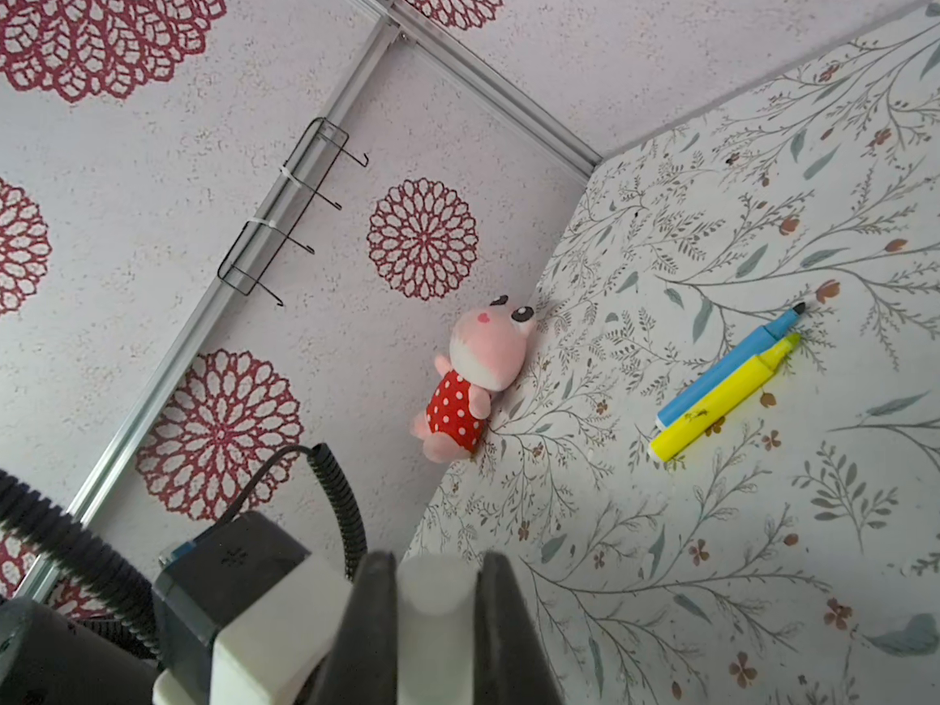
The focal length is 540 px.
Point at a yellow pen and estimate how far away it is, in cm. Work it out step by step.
Location: (760, 367)
Opposite edges: (655, 455), (799, 336)
Size in the image = sqrt((799 - 655)**2 + (455 - 336)**2) = 187 px
Actual size ~ 11.7 cm
Depth = focal length * actual size / size in the image = 540 * 11.7 / 187 = 33.8 cm
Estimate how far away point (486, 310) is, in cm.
66.4
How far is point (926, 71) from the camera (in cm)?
36.2
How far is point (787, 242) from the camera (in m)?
0.394
